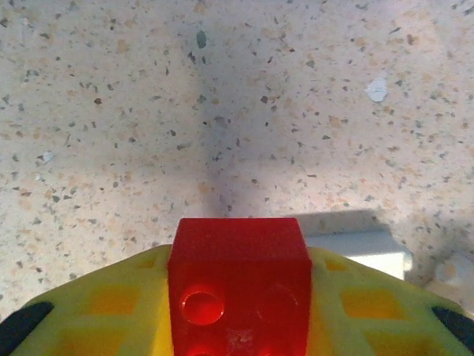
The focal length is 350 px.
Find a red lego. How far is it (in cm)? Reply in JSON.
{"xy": [240, 272], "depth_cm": 7.2}
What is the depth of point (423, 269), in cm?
14.0
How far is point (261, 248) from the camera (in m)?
0.08
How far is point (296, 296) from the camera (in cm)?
6.6
